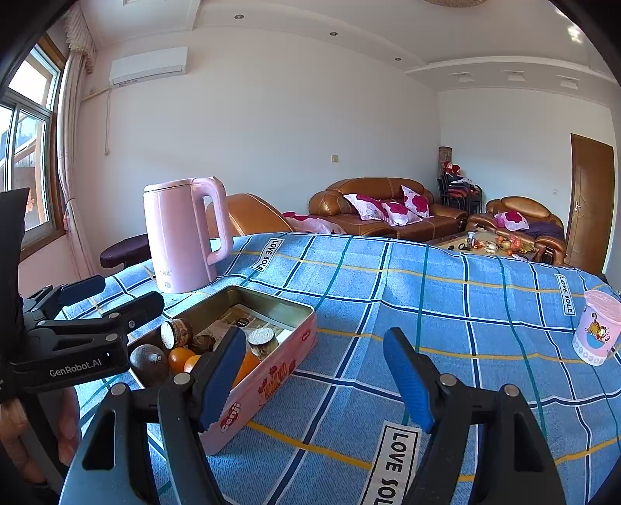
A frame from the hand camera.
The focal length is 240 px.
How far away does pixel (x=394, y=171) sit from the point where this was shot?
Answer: 3.15 m from the camera.
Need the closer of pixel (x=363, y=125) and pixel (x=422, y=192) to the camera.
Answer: Should be pixel (x=363, y=125).
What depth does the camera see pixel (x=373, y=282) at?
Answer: 0.39 m, roughly.
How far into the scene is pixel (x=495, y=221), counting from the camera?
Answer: About 2.45 m.
